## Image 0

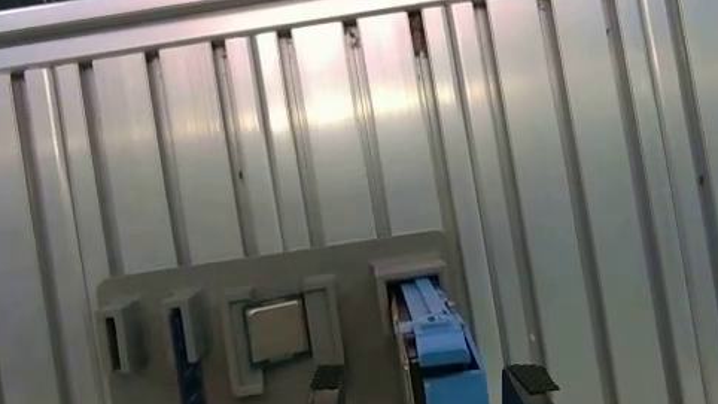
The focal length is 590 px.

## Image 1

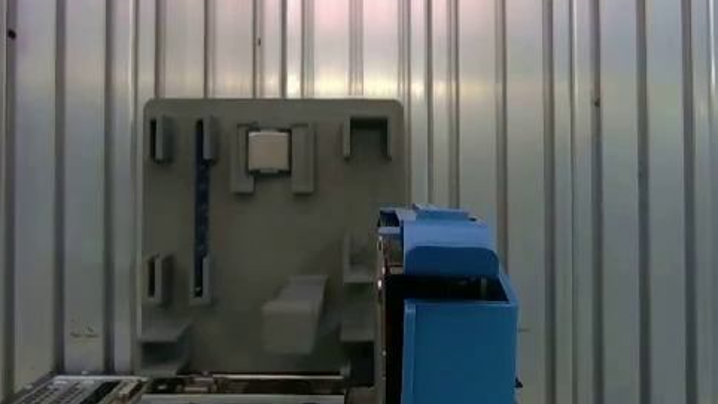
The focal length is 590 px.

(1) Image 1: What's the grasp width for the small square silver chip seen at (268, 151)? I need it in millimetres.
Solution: Around 32 millimetres.
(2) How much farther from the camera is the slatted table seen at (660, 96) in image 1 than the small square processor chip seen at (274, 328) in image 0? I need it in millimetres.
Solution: 165 millimetres.
